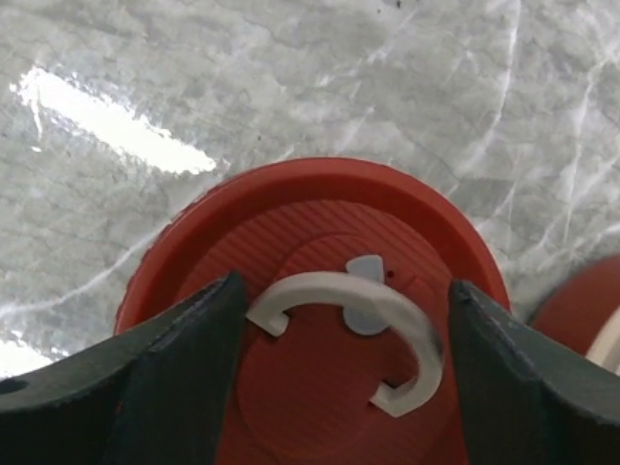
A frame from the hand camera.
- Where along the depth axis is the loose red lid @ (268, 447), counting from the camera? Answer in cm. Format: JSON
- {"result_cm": 16.0}
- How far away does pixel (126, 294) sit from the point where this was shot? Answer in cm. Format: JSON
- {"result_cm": 14.7}
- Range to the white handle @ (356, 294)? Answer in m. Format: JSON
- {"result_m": 0.150}
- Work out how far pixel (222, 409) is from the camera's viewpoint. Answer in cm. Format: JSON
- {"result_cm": 13.6}
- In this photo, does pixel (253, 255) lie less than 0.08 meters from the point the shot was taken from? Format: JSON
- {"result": false}
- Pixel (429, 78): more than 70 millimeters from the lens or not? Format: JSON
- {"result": true}
